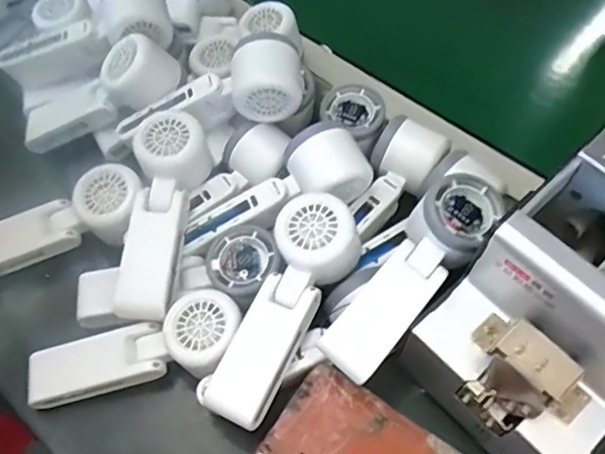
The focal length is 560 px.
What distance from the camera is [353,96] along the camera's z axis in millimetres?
506

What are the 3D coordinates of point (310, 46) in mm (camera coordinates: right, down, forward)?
(8, -197, 604)

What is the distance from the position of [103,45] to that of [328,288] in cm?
30.8

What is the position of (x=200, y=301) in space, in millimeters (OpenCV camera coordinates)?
(-75, 54, 406)

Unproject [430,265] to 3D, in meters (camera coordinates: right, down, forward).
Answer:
(0.090, 0.027, 0.393)

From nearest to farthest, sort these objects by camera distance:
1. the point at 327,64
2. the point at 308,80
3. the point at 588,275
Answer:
the point at 588,275 → the point at 308,80 → the point at 327,64

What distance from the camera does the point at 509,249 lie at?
0.330 meters

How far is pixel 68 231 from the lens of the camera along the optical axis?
0.457 m

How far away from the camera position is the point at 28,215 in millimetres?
464

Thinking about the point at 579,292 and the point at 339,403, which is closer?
the point at 579,292

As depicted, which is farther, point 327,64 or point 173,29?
point 327,64

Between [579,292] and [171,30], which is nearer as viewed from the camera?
[579,292]

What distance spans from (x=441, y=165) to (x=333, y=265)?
141 mm

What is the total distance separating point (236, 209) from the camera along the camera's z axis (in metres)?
0.442

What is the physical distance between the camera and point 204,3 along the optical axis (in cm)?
58.8

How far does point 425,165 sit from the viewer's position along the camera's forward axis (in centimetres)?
48.1

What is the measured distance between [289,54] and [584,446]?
1.132 feet

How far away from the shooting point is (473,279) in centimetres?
37.9

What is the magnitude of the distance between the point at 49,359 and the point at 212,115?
0.237 meters

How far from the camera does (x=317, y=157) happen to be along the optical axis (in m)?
0.429

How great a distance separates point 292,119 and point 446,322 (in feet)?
0.739

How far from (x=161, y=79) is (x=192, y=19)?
123mm

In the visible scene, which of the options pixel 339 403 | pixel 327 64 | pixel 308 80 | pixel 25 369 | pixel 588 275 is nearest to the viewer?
pixel 588 275
